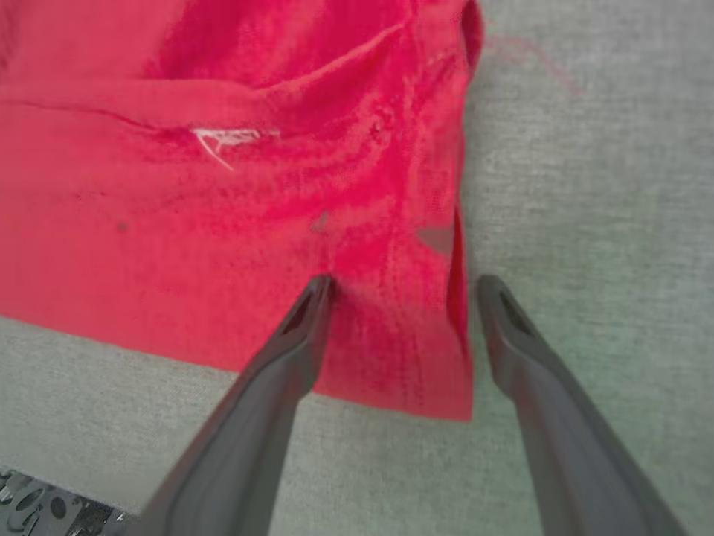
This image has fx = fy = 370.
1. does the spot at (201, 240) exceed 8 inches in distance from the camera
no
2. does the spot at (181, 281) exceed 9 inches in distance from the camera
no
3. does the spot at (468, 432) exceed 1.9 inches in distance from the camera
yes
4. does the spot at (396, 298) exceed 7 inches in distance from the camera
no
